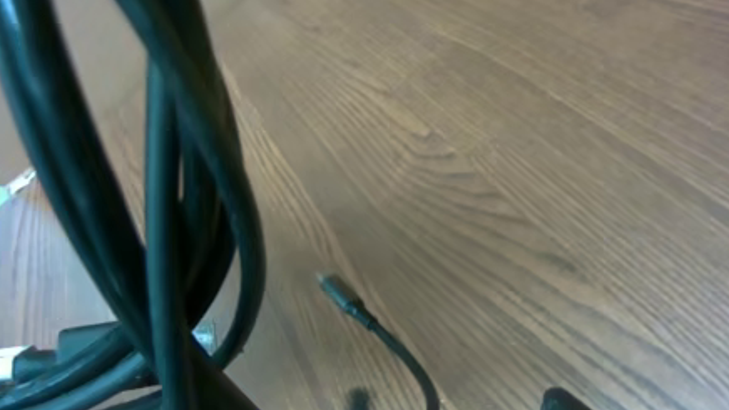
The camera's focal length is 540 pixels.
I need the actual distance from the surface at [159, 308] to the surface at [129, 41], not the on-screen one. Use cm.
81.5
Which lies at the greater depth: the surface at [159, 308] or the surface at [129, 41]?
surface at [129, 41]
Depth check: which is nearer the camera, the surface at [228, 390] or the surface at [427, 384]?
surface at [228, 390]
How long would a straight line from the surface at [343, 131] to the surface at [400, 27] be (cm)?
14.3
